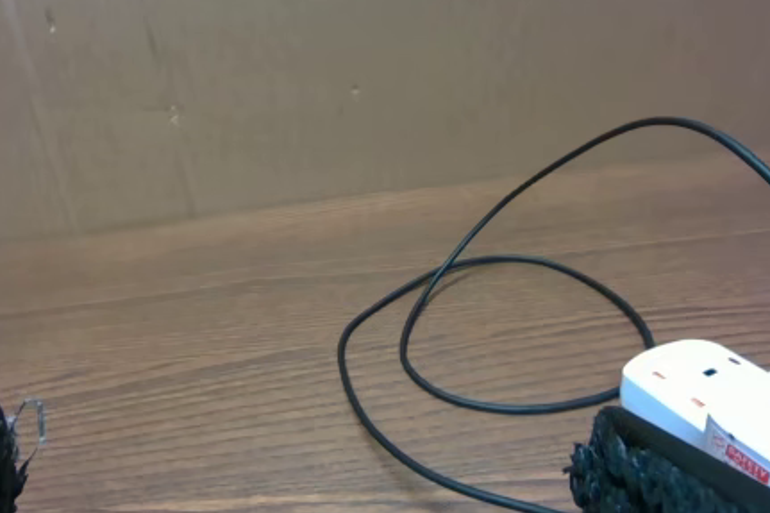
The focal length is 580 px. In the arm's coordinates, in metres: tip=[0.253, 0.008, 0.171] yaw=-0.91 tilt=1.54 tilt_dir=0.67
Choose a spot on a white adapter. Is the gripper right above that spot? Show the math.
White adapter: at (756, 417)
Spot straight below the gripper: below the image
Offset right in the image ≈ 0.168 m
Offset up in the image ≈ 0.112 m
Image right, in the arm's axes = (cos(yaw), sin(yaw)) = (cos(-0.91), sin(-0.91)) = (0.614, -0.790)
Image up, in the arm's axes = (-sin(yaw), cos(yaw)) = (0.790, 0.614)
Move = offset right · image right + offset up · image up = 0.168 · (0.614, -0.790) + 0.112 · (0.790, 0.614) = (0.192, -0.064) m
Target = tip + move = (0.253, 0.008) + (0.192, -0.064) = (0.445, -0.056) m
Length of the move = √(0.192² + (-0.064)²) = 0.202 m
Lined up (within 0.02 m)? 0.202 ≥ 0.02, so no
